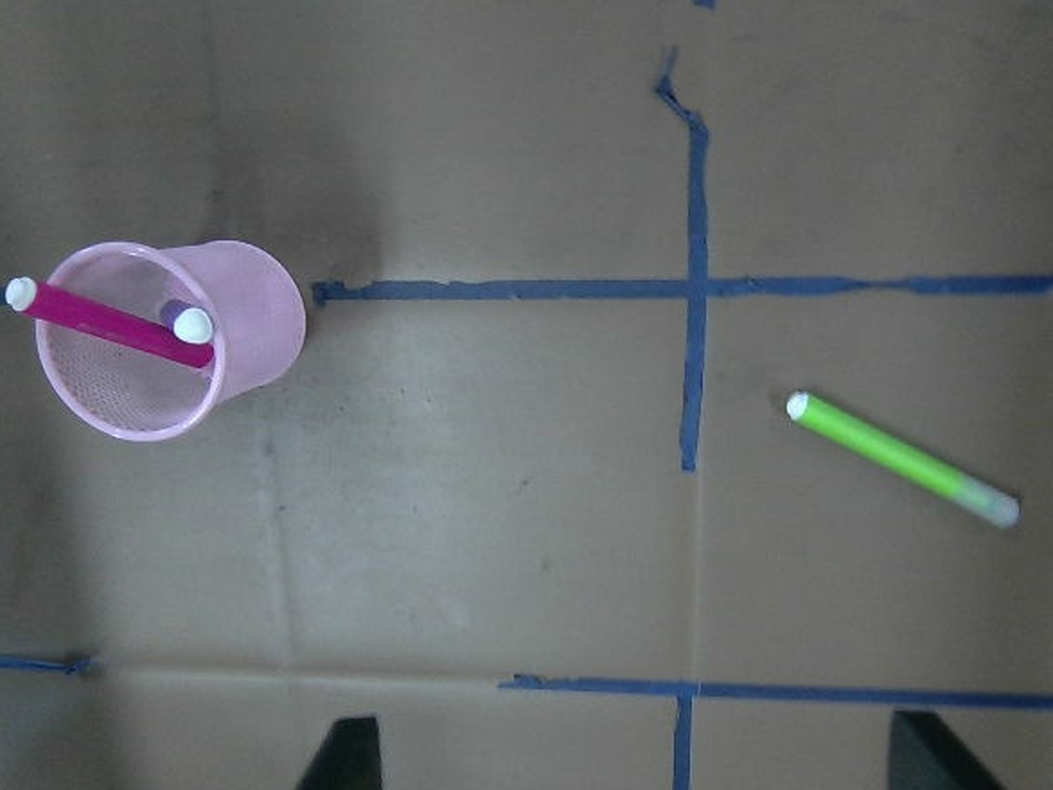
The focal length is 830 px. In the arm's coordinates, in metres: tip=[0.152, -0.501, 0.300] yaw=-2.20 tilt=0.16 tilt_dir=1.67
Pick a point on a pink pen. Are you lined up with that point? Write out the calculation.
Pink pen: pixel (47, 304)
Where the gripper would land: (657, 427)
Error right in the picture: about -0.257 m
Error up in the picture: about 0.076 m
Picture right, in the arm's axes = (cos(yaw), sin(yaw)) = (cos(-2.20), sin(-2.20)) = (-0.589, -0.808)
Picture up, in the arm's axes = (-sin(yaw), cos(yaw)) = (0.808, -0.589)
Move = error right * picture right + error up * picture up = -0.257 * (-0.589, -0.808) + 0.076 * (0.808, -0.589) = (0.213, 0.163) m
Target = tip + move = (0.152, -0.501) + (0.213, 0.163) = (0.365, -0.338) m
Distance to move = sqrt(0.213^2 + 0.163^2) = 0.268 m
Lined up (within 0.02 m)? 0.268 >= 0.02, so no
